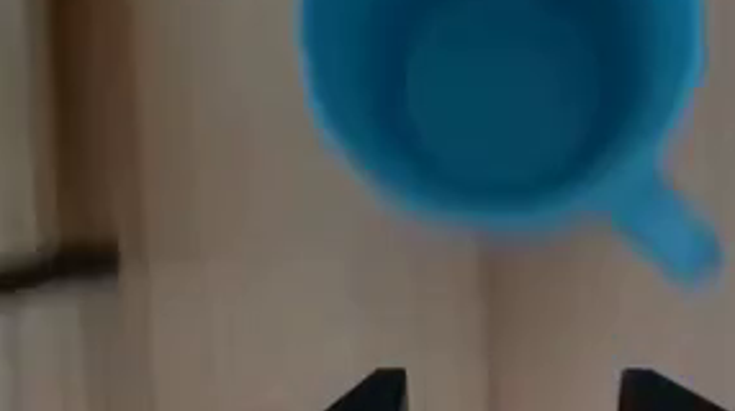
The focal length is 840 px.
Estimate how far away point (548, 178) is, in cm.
26.4
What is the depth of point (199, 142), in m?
0.277
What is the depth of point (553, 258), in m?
0.273
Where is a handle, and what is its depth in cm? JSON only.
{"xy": [666, 232], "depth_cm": 19.1}
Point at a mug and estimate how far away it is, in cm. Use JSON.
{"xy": [502, 8], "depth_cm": 26.1}
